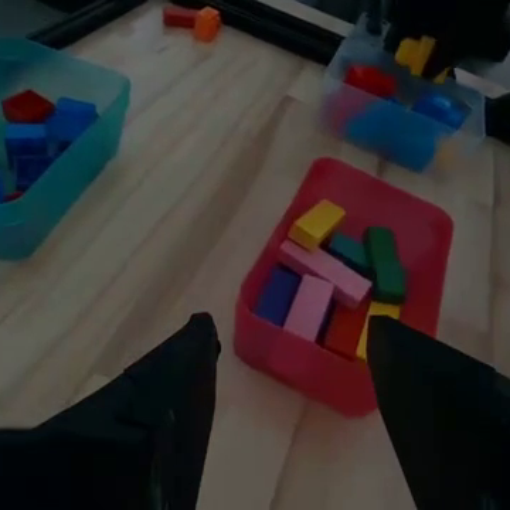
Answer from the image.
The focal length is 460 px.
Prompt: Before grasping the red block at (27, 106), what lateral and vertical alignment move is needed? In centimetres, please. A rough figure will do. Format: JSON Positive means left and down.
Response: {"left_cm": 22, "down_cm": -4}

Prompt: how far forward must the claw go to be level with the red block at (27, 106)
In centimetres, please. A rough figure will do. Format: JSON
Response: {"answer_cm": 33}

Prompt: Please check if the fingers are aligned to the yellow block at (316, 224) within 3 centimetres. Format: JSON
Response: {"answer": false}

Prompt: Distance between end-effector fingertips and the blue block at (278, 292)? In centimetres, please. A rough figure will do. Format: JSON
Response: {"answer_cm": 24}

Prompt: Project the fingertip-to-yellow block at (316, 224) vector onto the approach axis: how long is it? In centimetres, please. A rough figure will do. Format: JSON
Response: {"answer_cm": 26}

